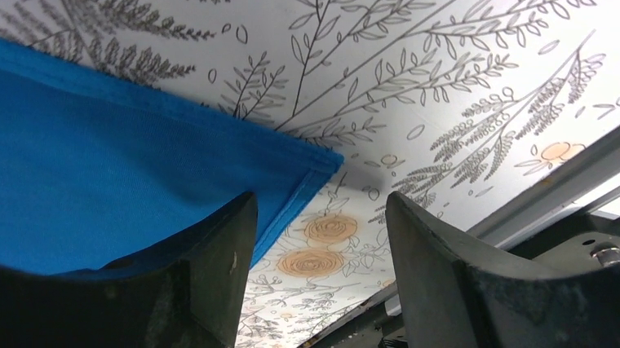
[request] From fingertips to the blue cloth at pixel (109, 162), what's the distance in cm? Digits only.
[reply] 8.1
